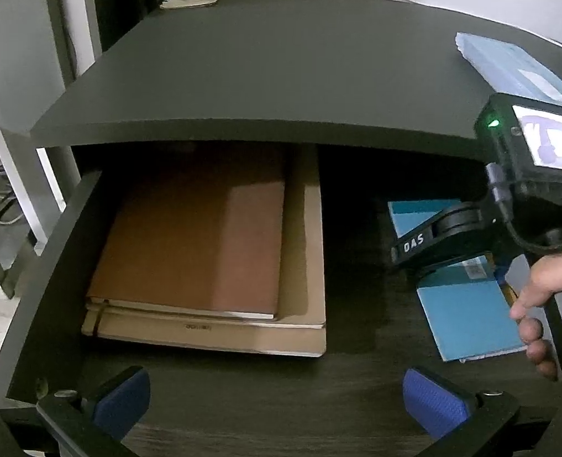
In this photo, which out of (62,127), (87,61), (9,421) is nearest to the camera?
(9,421)

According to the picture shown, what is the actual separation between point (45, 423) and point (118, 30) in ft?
2.048

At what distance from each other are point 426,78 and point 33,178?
625 mm

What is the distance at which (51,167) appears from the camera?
0.308 meters

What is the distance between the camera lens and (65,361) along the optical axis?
25.3 centimetres

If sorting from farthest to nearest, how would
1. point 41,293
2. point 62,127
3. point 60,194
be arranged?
point 60,194 → point 62,127 → point 41,293

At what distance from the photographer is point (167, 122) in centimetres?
27.6

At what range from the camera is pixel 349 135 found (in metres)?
0.278

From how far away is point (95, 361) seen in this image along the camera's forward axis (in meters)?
0.281

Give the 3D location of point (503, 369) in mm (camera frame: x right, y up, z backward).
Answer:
(182, -111, -287)

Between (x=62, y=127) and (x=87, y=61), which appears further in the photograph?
(x=87, y=61)

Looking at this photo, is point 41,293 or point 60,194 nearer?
point 41,293

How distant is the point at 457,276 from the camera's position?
1.148 ft

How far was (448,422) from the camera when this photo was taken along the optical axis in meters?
0.102

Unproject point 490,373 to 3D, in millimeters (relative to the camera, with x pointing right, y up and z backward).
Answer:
(170, -113, -286)

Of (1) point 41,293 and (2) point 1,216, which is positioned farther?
(2) point 1,216

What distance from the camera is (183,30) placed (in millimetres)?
427

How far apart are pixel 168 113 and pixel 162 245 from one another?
108 millimetres

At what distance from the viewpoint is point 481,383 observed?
28.0 centimetres

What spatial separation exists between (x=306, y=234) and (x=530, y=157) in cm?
19.9

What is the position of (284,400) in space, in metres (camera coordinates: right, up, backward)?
(0.003, -0.120, -0.271)

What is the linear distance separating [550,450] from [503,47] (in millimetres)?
445

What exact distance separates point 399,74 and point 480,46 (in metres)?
0.114
